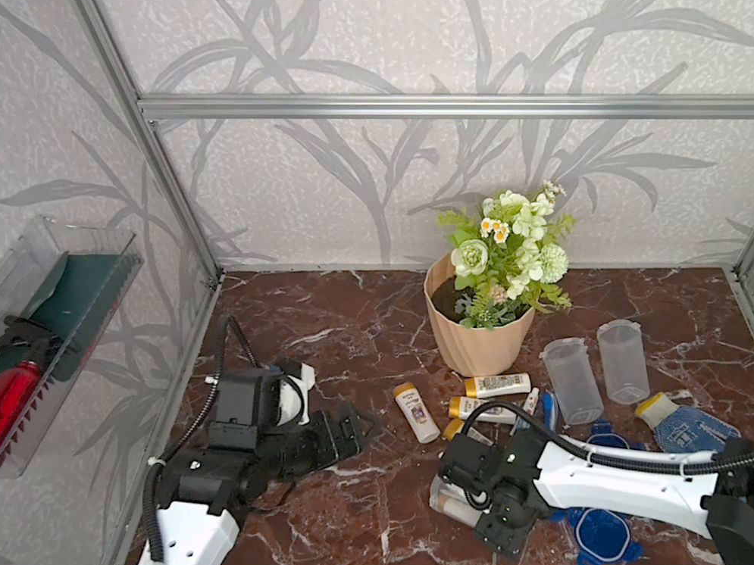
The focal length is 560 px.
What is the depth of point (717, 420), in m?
0.990
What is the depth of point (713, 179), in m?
1.105
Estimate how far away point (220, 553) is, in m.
0.501
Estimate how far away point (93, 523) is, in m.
0.874
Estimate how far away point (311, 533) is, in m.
0.869
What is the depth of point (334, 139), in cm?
103.0
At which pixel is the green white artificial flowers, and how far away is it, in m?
(515, 257), 0.861 m
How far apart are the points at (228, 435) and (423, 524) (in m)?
0.414
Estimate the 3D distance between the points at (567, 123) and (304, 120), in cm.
47.8
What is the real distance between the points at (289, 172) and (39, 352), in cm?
56.2
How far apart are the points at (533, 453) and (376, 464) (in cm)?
41.4
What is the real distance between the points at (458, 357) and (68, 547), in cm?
65.5
